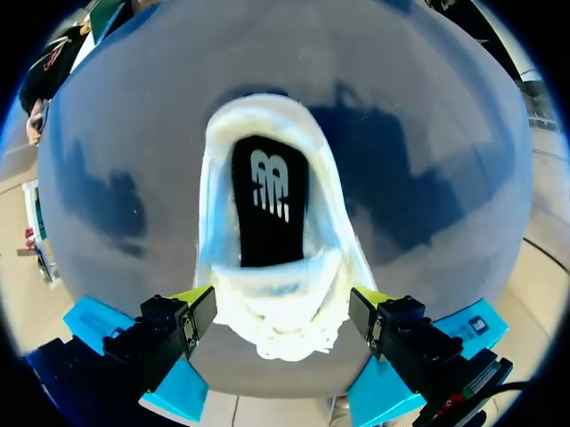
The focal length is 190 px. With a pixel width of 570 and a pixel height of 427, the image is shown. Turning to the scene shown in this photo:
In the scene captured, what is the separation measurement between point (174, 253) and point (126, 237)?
0.319 feet

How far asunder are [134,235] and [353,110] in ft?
1.071

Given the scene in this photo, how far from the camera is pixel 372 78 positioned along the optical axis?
0.149 metres

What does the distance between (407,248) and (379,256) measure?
43 millimetres

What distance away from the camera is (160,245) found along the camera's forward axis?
215 mm

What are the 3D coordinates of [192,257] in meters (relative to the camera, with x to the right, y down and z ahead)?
(-0.115, 0.051, 0.217)

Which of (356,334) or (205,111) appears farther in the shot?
(356,334)

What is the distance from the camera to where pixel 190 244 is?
21.2 centimetres

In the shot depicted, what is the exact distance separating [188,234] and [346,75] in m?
0.258

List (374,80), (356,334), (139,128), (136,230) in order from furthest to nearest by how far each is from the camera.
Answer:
(356,334), (136,230), (139,128), (374,80)

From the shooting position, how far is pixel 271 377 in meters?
0.307

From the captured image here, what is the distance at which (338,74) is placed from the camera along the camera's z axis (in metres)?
0.150

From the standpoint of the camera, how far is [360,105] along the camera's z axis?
0.160 metres

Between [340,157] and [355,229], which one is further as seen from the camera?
[355,229]

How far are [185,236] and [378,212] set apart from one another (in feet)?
0.750

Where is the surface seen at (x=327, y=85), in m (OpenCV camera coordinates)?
(0.045, -0.136, 0.156)

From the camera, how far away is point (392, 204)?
190 millimetres

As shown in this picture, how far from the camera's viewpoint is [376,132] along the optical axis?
0.168 metres

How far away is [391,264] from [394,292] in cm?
5.5

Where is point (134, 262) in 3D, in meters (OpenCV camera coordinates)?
(-0.242, 0.073, 0.228)

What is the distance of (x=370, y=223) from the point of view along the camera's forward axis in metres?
0.197

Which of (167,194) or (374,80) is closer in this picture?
(374,80)

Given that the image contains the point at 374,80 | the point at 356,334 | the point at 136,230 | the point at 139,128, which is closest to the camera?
the point at 374,80
